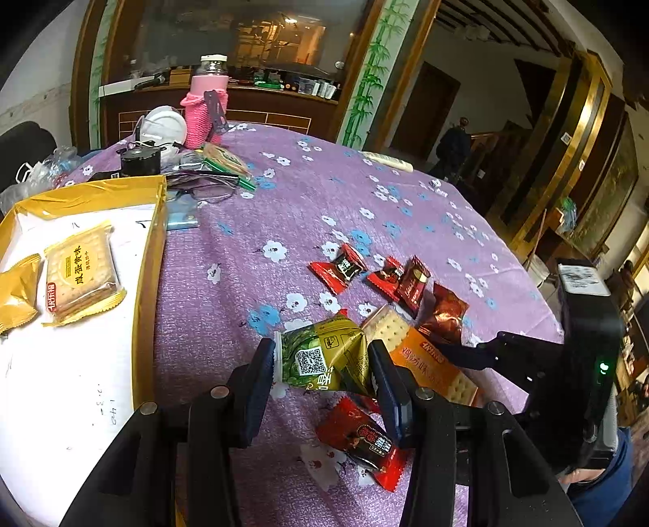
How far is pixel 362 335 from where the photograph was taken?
10.9 centimetres

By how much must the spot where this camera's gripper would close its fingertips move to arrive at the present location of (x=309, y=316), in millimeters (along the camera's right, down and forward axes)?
(-8, -6, 63)

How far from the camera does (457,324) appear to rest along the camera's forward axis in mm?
205

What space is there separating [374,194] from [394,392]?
386 millimetres

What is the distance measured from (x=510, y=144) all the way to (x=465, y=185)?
952 millimetres

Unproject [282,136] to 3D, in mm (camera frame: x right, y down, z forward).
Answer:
(-85, -318, 483)

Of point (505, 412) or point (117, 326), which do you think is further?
point (117, 326)

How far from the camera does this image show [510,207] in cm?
166.6

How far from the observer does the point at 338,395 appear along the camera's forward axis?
0.15 m

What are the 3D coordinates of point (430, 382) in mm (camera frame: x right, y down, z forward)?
(82, 77, 161)

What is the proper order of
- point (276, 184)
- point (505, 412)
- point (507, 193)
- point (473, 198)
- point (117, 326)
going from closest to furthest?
point (505, 412), point (117, 326), point (276, 184), point (507, 193), point (473, 198)

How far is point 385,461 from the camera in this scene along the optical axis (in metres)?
0.12

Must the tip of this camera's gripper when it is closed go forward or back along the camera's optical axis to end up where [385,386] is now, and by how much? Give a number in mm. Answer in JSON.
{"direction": "back", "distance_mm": 45}

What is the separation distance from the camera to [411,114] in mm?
3608

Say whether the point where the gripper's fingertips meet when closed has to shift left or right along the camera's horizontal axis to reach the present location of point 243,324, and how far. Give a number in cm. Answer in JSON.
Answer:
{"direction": "left", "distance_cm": 5.1}

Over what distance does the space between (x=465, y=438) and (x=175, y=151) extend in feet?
1.26

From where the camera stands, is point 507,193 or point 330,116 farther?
point 507,193

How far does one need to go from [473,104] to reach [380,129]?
13.970 ft

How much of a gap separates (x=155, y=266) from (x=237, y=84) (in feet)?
3.82

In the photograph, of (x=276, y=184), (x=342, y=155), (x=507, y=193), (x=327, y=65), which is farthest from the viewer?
(x=507, y=193)

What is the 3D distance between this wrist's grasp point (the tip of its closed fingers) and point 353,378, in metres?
0.03

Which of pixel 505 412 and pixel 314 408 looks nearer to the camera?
pixel 505 412

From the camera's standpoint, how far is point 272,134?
0.48 metres

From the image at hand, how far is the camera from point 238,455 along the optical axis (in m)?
0.11

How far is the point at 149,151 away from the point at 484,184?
347.3cm

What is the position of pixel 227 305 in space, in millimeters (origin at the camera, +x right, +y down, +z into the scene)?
(-69, 20, 176)

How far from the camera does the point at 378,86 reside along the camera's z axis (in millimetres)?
989
